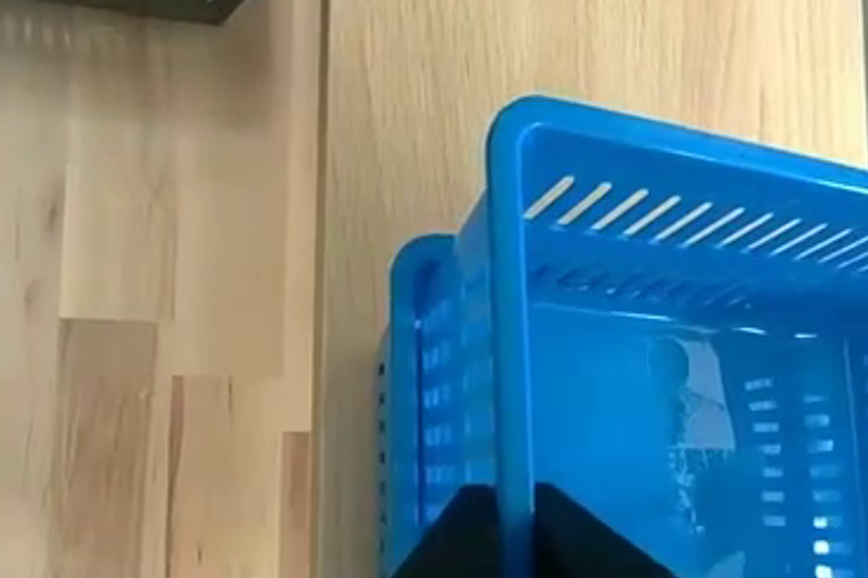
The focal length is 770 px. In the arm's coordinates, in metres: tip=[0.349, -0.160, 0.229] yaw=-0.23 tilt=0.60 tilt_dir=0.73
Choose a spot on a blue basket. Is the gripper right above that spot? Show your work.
Blue basket: pixel (777, 345)
Where the gripper would land: (346, 502)
Error right in the picture ≈ 0.107 m
Error up in the picture ≈ 0.040 m
Picture right, in the arm's axes = (cos(yaw), sin(yaw)) = (cos(-0.23), sin(-0.23)) = (0.974, -0.228)
Picture up, in the arm's axes = (-sin(yaw), cos(yaw)) = (0.228, 0.974)
Move = error right × picture right + error up × picture up = 0.107 × (0.974, -0.228) + 0.040 × (0.228, 0.974) = (0.113, 0.015) m
Target = tip + move = (0.349, -0.160) + (0.113, 0.015) = (0.462, -0.145) m
Length of the move = √(0.113² + 0.015²) = 0.114 m
Lined up (within 0.02 m)? 0.114 ≥ 0.02, so no
